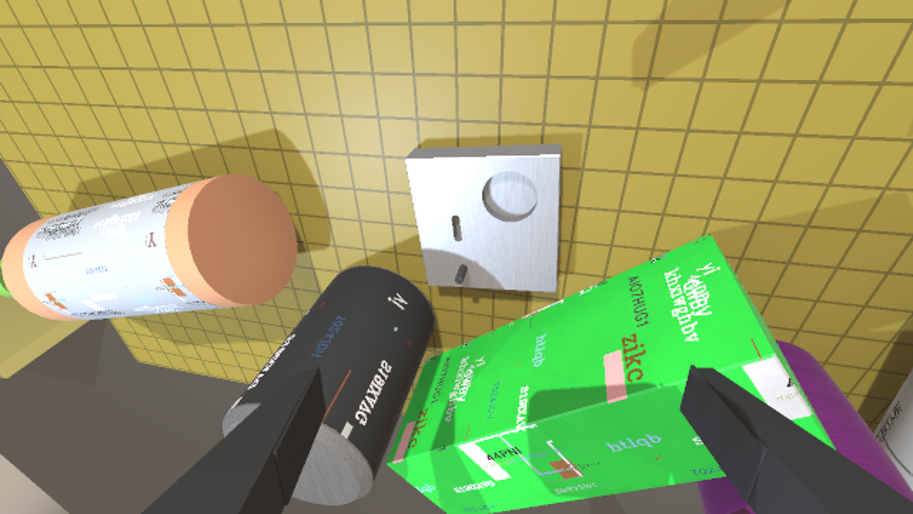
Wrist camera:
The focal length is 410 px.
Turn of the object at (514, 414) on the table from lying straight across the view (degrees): 41°
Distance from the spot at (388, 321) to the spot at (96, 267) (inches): 5.9 inches
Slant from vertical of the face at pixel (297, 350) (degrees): 0°
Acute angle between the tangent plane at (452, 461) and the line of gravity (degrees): 90°
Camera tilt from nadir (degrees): 37°
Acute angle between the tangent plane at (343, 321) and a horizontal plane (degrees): 90°
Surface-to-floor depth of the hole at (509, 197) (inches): 0.2 inches
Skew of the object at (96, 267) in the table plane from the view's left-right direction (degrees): 16°
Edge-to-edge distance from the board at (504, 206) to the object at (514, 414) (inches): 0.6 inches
